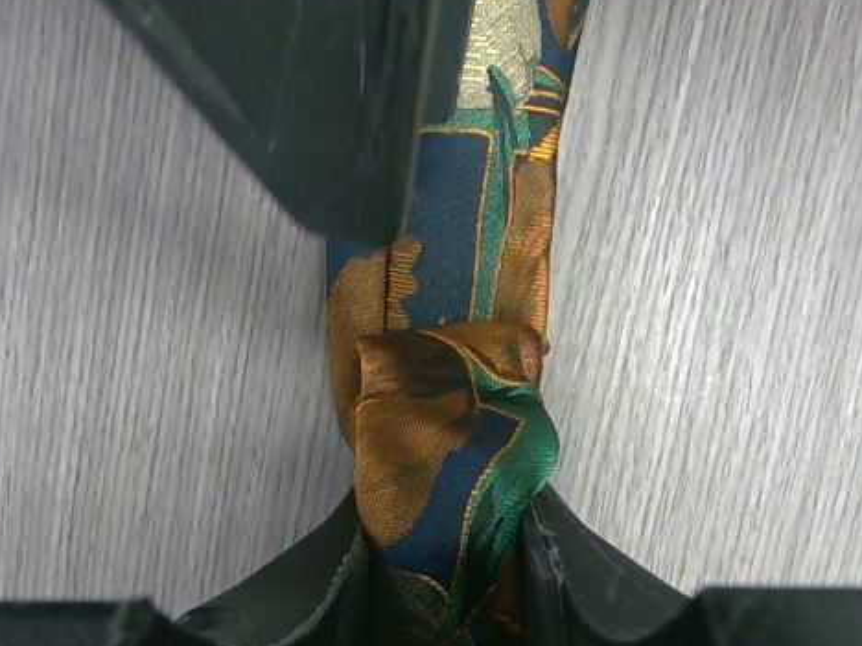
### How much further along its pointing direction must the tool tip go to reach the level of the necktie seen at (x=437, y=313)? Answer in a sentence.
Counting only the direction the gripper points, the necktie seen at (x=437, y=313) is ahead of the jaw tips by 1.9 cm.

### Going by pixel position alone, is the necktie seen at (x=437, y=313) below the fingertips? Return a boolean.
False.

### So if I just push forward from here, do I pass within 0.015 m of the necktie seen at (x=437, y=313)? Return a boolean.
false

